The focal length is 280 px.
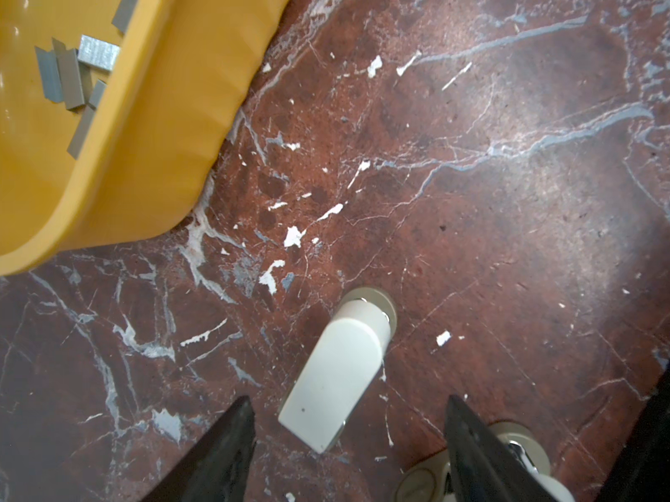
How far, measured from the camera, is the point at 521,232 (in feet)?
0.378

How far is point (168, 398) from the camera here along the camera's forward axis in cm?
16.4

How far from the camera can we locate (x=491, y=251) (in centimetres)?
11.8

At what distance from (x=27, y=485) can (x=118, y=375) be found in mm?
108

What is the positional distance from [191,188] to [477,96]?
13.1cm

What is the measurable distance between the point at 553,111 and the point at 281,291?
0.140m

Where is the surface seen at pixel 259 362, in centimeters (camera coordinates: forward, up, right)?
(14.9, -5.4, -3.9)

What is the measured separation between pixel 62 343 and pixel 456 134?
9.71 inches

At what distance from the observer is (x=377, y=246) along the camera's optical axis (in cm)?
13.0

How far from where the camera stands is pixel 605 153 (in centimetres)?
10.6

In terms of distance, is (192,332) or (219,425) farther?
(192,332)

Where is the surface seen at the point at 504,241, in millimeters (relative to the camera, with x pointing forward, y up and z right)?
(117, 4, 72)

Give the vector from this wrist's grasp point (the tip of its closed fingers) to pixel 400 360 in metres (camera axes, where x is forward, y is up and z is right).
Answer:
(0.037, 0.002, 0.027)

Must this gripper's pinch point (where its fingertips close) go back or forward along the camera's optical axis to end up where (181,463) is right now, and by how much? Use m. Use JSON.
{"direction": "back", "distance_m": 0.026}

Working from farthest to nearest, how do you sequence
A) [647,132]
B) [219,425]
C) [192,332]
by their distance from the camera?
[192,332]
[647,132]
[219,425]

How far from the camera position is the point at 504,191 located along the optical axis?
116 millimetres

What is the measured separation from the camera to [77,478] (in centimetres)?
18.4

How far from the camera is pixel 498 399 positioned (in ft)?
0.399

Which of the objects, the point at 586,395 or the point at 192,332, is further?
the point at 192,332

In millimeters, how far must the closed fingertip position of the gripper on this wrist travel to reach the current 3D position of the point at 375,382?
44

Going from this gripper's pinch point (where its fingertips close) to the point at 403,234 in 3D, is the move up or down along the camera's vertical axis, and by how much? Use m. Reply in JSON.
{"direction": "up", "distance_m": 0.057}

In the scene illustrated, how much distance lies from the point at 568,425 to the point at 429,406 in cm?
5.7

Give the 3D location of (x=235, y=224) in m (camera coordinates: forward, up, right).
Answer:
(0.147, 0.012, -0.051)

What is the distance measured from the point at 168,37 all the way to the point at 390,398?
5.99 inches

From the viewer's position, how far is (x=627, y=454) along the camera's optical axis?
0.109m

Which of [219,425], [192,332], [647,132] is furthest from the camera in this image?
[192,332]

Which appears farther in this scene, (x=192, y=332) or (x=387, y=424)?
(x=192, y=332)
